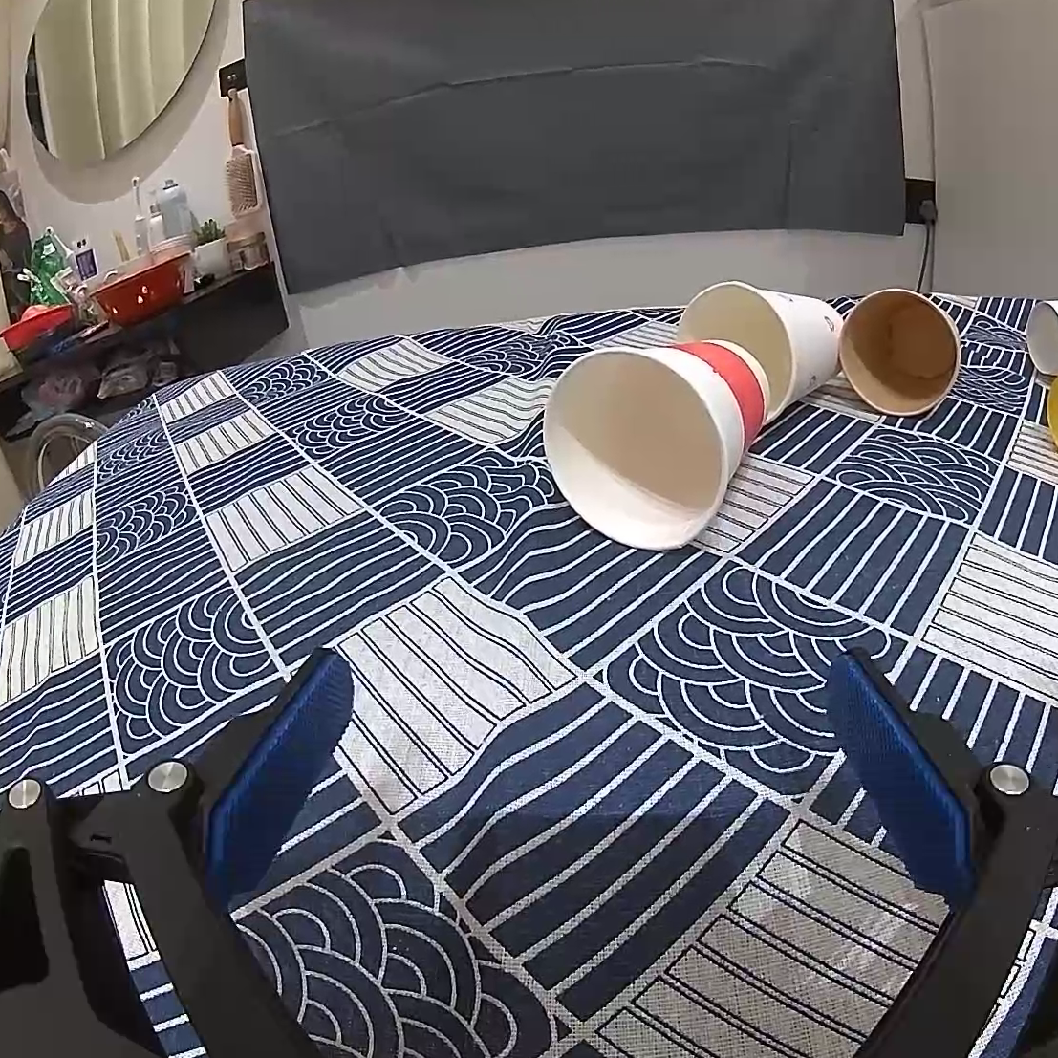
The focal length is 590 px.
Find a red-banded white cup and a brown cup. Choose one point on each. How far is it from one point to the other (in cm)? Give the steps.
Red-banded white cup: at (648, 433), depth ≈ 21.2 cm
Brown cup: at (898, 351), depth ≈ 32.3 cm
Offset in the image plane ≈ 18.4 cm
Depth offset = 32.3 - 21.2 = 11.1 cm
Total distance = sqrt(offset in the image plane^2 + depth offset^2) = sqrt(18.4^2 + 11.1^2) = 21.5 cm
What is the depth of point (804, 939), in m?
0.094
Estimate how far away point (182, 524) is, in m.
0.269
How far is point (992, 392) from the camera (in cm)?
32.2
